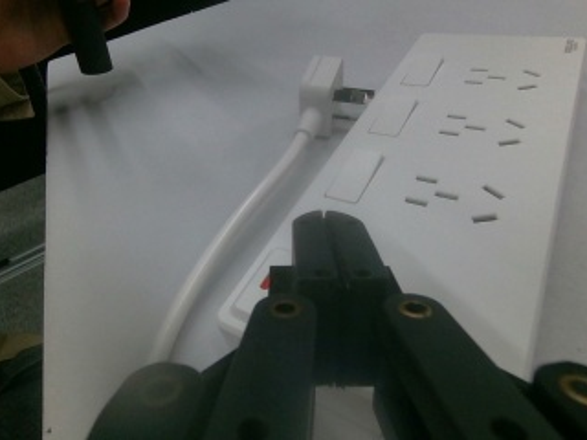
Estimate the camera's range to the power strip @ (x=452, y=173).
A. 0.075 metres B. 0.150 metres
B
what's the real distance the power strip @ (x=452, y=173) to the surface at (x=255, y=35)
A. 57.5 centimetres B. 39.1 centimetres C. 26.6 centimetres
C
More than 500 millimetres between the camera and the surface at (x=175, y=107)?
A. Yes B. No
B
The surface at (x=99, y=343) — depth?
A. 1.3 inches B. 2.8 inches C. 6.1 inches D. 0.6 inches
C
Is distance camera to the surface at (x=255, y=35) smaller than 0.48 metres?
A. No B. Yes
B
